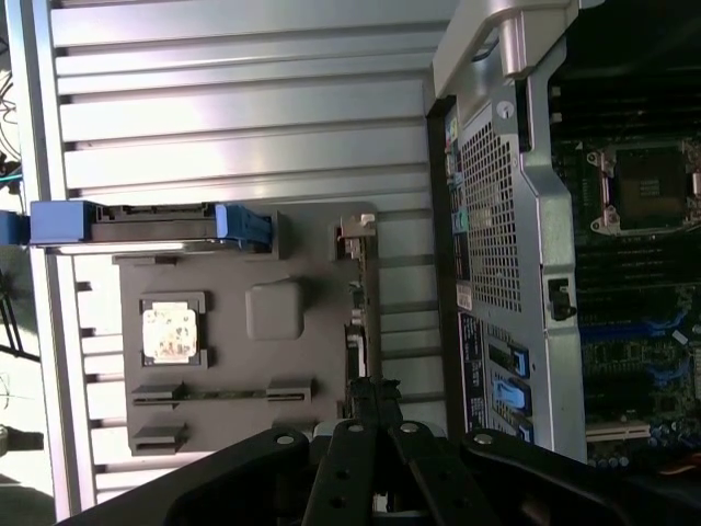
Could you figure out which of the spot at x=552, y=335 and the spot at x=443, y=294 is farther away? The spot at x=443, y=294
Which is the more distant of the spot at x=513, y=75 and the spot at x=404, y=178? The spot at x=404, y=178
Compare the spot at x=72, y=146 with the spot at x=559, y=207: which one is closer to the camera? The spot at x=559, y=207
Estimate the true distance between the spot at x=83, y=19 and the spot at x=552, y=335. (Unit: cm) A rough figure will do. 43 centimeters
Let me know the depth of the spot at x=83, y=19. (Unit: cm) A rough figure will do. 36 centimeters
